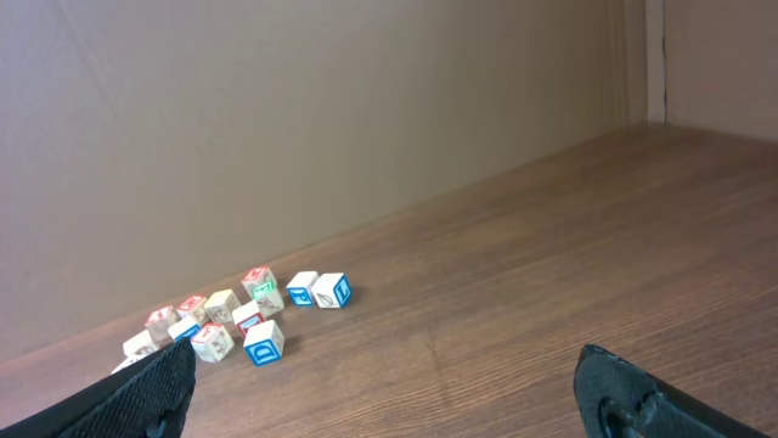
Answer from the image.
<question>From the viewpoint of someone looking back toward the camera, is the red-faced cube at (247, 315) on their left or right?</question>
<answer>Right.</answer>
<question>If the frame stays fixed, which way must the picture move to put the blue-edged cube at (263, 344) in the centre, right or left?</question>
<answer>Right.</answer>
